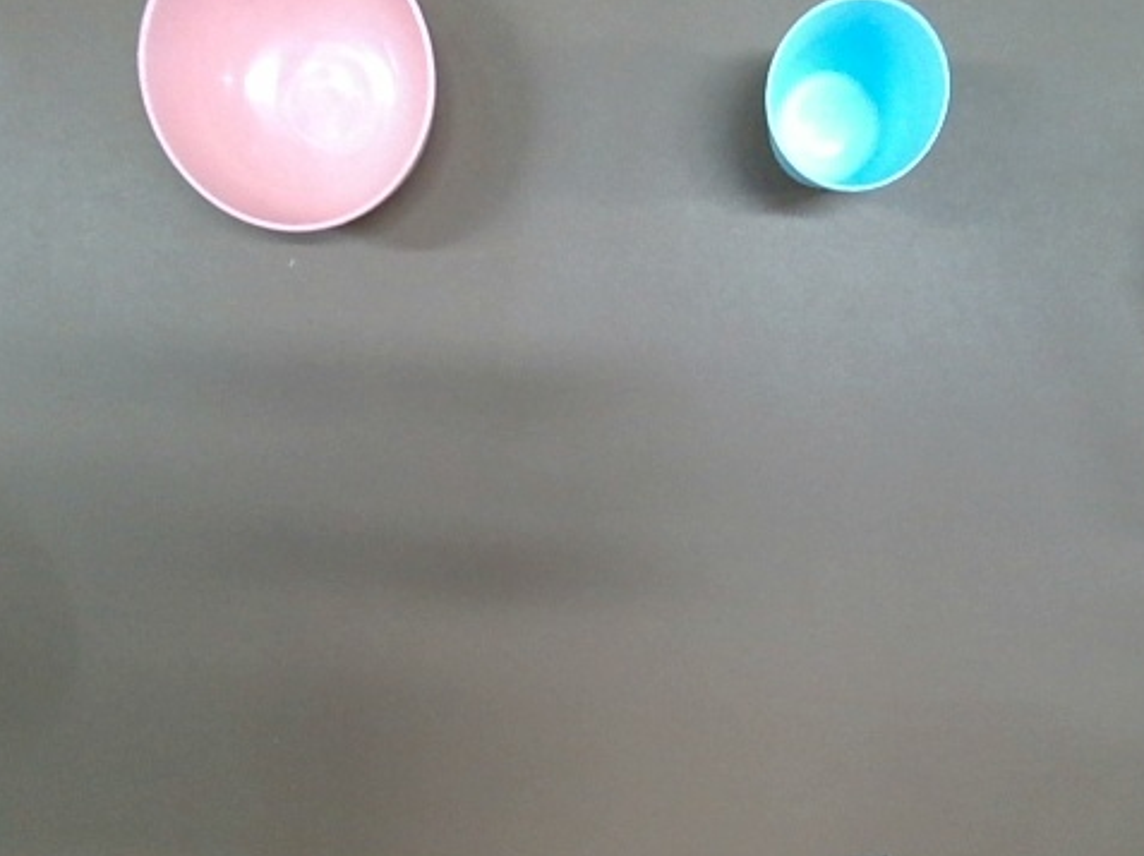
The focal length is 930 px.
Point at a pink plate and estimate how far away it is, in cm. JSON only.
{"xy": [284, 65], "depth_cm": 45.1}
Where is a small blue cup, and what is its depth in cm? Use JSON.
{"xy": [859, 82], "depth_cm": 45.2}
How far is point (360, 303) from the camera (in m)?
0.491
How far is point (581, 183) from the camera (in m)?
0.474
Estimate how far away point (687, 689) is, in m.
0.537
